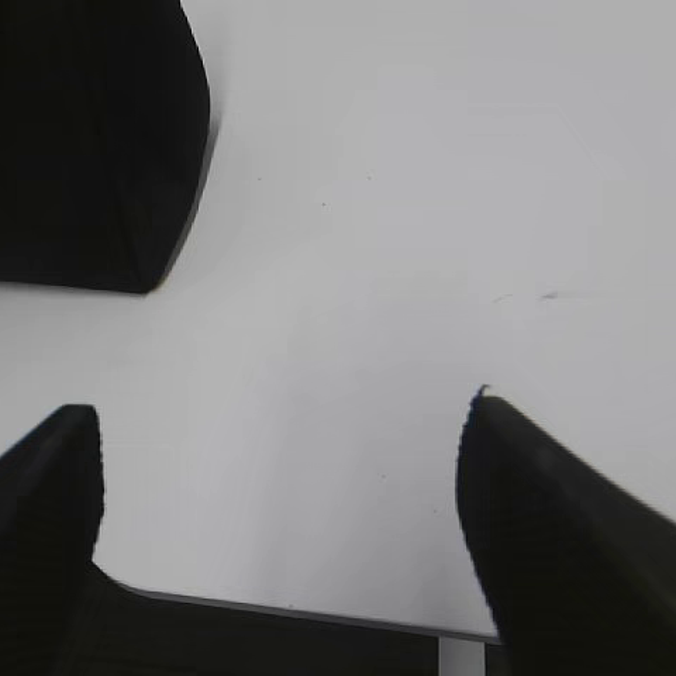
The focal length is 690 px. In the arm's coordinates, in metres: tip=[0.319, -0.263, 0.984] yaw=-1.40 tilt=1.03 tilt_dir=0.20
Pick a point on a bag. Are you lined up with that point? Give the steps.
Bag: pixel (79, 193)
Where the gripper would land if lowered vertically: (298, 654)
Gap right in the picture ~ -0.107 m
Gap up in the picture ~ 0.206 m
Picture right, in the arm's axes = (cos(yaw), sin(yaw)) = (cos(-1.40), sin(-1.40)) = (0.170, -0.985)
Picture up, in the arm's axes = (-sin(yaw), cos(yaw)) = (0.985, 0.170)
Move = gap right * picture right + gap up * picture up = -0.107 * (0.170, -0.985) + 0.206 * (0.985, 0.170) = (0.185, 0.140) m
Goal = tip + move = (0.319, -0.263) + (0.185, 0.140) = (0.504, -0.123) m
Length of the move = sqrt(0.185**2 + 0.140**2) = 0.232 m
Lined up (within 0.02 m)? 0.232 >= 0.02, so no
